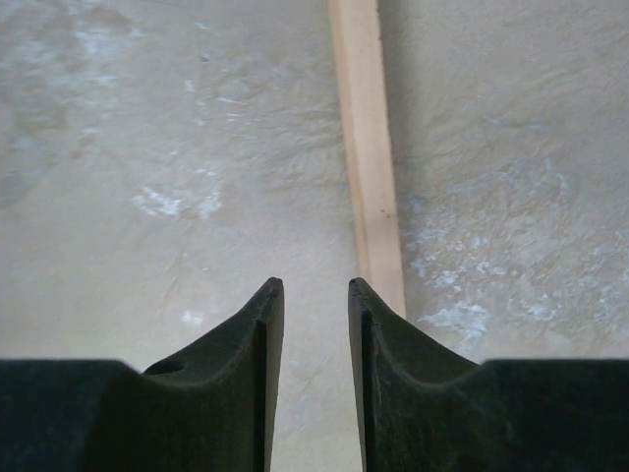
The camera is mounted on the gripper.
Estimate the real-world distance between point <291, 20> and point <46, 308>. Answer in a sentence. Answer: The 3D distance between point <291, 20> and point <46, 308> comes to 20 centimeters.
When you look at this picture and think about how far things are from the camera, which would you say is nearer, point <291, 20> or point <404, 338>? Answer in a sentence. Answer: Of point <291, 20> and point <404, 338>, the one in front from the camera's view is point <404, 338>.
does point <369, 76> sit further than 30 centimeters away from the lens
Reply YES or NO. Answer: NO
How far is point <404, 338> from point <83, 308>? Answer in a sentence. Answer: Measured in 3D, the distance from point <404, 338> to point <83, 308> is 21 centimeters.
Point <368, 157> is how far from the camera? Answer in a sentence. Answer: Point <368, 157> is at a depth of 18 centimeters.
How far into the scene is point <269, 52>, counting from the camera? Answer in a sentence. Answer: Point <269, 52> appears at a camera distance of 19 centimeters.
